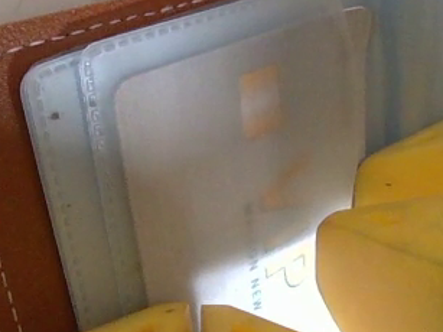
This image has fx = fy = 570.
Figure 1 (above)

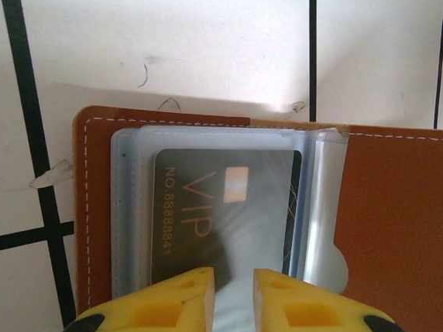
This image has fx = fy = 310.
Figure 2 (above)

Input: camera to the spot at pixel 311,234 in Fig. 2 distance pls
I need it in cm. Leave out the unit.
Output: 11.0
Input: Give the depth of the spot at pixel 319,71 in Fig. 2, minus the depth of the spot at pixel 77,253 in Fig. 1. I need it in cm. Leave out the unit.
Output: 4.7
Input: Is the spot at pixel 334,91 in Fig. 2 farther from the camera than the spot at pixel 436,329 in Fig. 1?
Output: Yes.
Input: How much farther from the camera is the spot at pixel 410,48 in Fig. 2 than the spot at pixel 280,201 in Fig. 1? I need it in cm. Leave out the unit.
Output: 5.2
